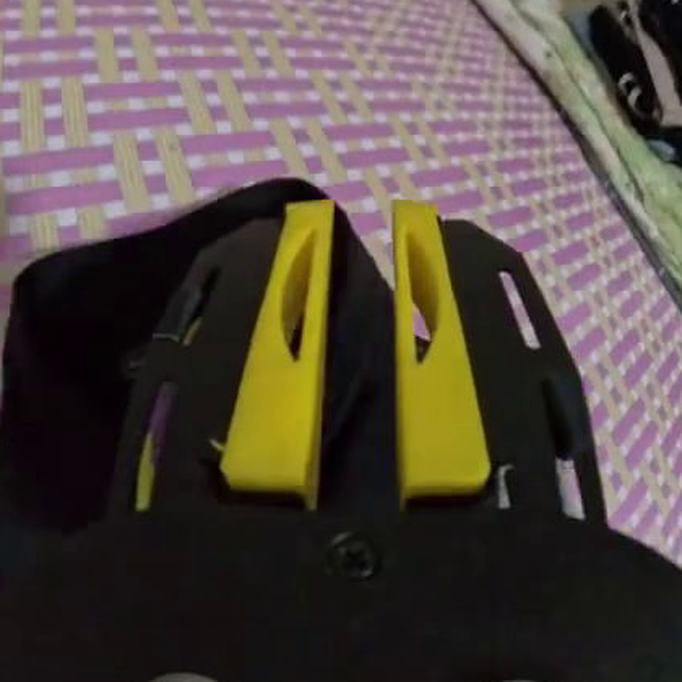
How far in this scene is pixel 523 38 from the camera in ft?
1.398

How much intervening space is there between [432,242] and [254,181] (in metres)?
0.174

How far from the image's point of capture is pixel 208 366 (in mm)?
82

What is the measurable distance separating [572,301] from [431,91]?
8.26 inches

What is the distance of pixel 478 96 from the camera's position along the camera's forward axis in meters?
0.370

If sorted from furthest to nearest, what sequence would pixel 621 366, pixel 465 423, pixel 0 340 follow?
pixel 621 366 → pixel 0 340 → pixel 465 423

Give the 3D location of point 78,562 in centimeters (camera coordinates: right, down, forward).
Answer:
(-3.5, 3.2, 5.5)

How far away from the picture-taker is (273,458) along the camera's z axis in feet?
0.234

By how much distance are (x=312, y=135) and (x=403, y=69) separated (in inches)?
5.34

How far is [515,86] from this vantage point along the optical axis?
0.411 m

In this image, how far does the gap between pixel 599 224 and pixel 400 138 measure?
0.225 m

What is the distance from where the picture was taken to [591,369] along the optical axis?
0.312 metres

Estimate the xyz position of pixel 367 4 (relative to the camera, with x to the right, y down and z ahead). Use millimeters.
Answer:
(21, -311, 350)

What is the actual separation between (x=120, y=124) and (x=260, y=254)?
0.617 ft

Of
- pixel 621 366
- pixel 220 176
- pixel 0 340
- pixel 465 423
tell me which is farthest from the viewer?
pixel 621 366

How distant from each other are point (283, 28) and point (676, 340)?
45.6 cm

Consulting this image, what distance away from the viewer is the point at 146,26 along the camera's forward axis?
0.795 ft

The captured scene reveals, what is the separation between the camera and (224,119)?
0.249 metres

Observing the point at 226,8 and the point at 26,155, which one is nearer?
the point at 26,155

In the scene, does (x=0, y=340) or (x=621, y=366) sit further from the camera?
(x=621, y=366)

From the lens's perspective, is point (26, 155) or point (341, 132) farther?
point (341, 132)

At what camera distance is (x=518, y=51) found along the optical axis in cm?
43.4

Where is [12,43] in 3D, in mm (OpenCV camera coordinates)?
(-210, -162, 199)
